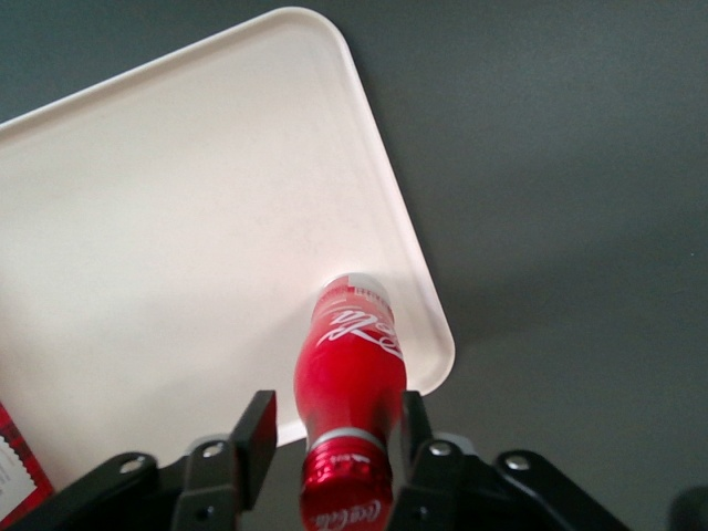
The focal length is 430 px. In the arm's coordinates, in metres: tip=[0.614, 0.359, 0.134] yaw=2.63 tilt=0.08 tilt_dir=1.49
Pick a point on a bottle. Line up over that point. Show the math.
Bottle: at (347, 360)
Spot straight below the gripper: (332, 412)
Gap right in the image ~ 0.006 m
Gap up in the image ~ 0.015 m
Image right, in the arm's axes = (cos(yaw), sin(yaw)) = (cos(2.63), sin(2.63)) = (-0.872, 0.490)
Image up, in the arm's axes = (-sin(yaw), cos(yaw)) = (-0.490, -0.872)
Move = gap right * image right + gap up * image up = 0.006 * (-0.872, 0.490) + 0.015 * (-0.490, -0.872) = (-0.013, -0.010) m
New position = tip + move = (0.614, 0.359) + (-0.013, -0.010) = (0.601, 0.349) m
Distance to move = sqrt((-0.013)**2 + (-0.010)**2) = 0.016 m
Lined up to begin with (within 0.02 m)? 0.016 < 0.02, so yes
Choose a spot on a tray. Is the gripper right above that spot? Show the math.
Tray: at (167, 221)
Spot straight below the gripper: (332, 412)
Gap right in the image ~ -0.108 m
Gap up in the image ~ 0.058 m
Image right, in the arm's axes = (cos(yaw), sin(yaw)) = (cos(2.63), sin(2.63)) = (-0.872, 0.490)
Image up, in the arm's axes = (-sin(yaw), cos(yaw)) = (-0.490, -0.872)
Move = gap right * image right + gap up * image up = -0.108 * (-0.872, 0.490) + 0.058 * (-0.490, -0.872) = (0.066, -0.103) m
New position = tip + move = (0.614, 0.359) + (0.066, -0.103) = (0.680, 0.256) m
Distance to move = sqrt(0.066**2 + (-0.103)**2) = 0.122 m
Lined up (within 0.02 m)? 0.122 >= 0.02, so no
